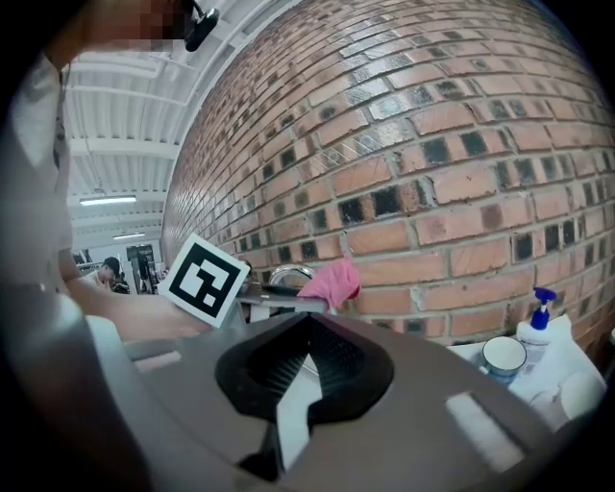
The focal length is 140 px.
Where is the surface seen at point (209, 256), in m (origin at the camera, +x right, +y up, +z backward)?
(-0.088, -0.011, -0.115)

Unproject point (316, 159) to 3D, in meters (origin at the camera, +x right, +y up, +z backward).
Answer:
(0.017, 0.187, -0.296)

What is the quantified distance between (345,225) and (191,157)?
133.5 centimetres

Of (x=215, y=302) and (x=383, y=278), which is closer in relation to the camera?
(x=215, y=302)

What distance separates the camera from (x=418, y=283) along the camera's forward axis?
214 mm

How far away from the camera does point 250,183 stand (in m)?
0.434

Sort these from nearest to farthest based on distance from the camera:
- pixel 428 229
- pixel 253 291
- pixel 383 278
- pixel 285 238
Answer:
pixel 253 291 → pixel 428 229 → pixel 383 278 → pixel 285 238

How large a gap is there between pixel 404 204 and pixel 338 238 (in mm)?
138

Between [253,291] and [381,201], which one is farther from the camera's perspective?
[381,201]

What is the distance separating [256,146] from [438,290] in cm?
59.7

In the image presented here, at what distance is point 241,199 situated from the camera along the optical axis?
47.2 cm

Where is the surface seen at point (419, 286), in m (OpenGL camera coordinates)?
(0.194, -0.077, -0.214)

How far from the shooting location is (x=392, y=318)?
244mm

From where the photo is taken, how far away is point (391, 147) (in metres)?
0.210

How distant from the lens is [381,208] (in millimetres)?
237

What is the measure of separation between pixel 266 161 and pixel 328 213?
0.836 feet

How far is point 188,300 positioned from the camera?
0.100 metres

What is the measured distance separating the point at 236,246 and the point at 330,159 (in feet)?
1.459

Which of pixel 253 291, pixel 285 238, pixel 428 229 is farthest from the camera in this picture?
pixel 285 238

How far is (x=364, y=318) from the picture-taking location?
0.909ft

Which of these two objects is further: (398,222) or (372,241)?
(372,241)

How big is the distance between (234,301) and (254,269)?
37.8cm

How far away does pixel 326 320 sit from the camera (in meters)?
0.090
